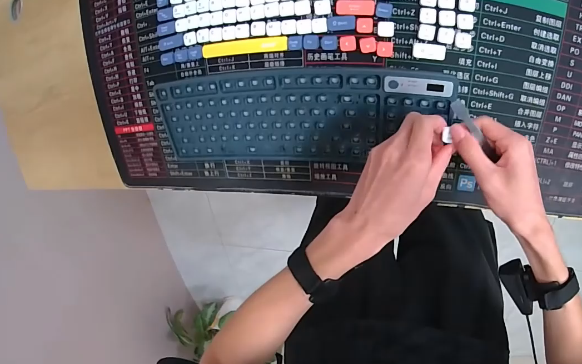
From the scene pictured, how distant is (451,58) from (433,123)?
11.3 centimetres

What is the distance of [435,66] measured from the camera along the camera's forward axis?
0.36 m

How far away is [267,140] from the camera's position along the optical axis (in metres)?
0.46

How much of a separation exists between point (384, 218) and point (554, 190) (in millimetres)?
294

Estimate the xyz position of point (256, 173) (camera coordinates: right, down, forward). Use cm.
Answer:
(-5.3, -1.3, 51.4)

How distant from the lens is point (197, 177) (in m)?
0.55

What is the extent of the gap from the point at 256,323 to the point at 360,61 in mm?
313

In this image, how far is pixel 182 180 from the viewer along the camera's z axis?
1.862 ft

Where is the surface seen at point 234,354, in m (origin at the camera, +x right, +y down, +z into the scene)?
(-0.069, 0.177, 0.328)

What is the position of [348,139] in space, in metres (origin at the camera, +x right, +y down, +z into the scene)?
(0.072, -0.054, 0.428)

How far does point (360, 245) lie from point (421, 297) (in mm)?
214

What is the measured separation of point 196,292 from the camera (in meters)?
2.20

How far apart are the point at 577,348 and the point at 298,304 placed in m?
0.32

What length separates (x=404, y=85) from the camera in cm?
35.4

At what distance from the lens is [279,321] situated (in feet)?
1.09

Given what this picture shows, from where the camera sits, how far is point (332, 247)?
1.067 ft

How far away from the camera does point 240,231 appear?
5.698 ft

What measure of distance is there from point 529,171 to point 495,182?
37 mm
